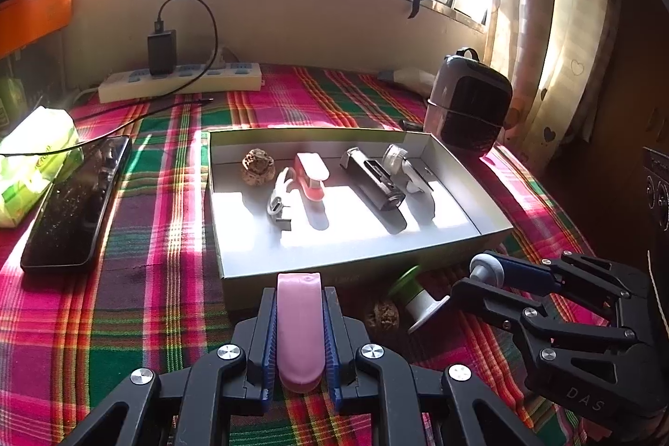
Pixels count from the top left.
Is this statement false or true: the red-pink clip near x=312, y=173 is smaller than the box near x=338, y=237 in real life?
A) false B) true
B)
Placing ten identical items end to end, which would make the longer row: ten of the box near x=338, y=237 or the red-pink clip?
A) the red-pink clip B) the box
B)
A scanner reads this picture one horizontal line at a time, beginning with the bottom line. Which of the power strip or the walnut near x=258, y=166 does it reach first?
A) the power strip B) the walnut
B)
